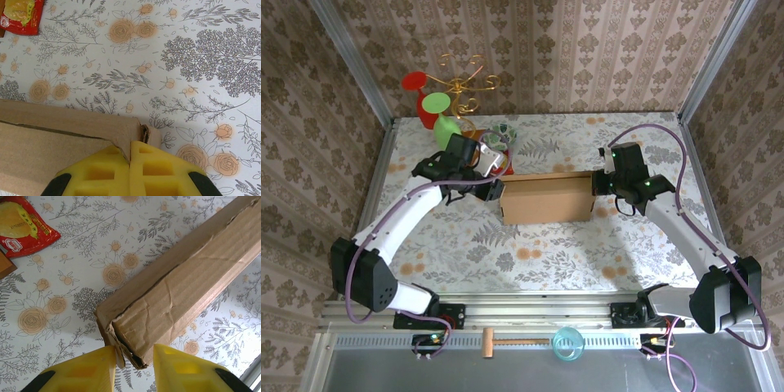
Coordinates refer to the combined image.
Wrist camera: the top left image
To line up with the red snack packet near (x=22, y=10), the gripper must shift left.
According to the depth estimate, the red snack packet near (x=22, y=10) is 357 millimetres from the camera.
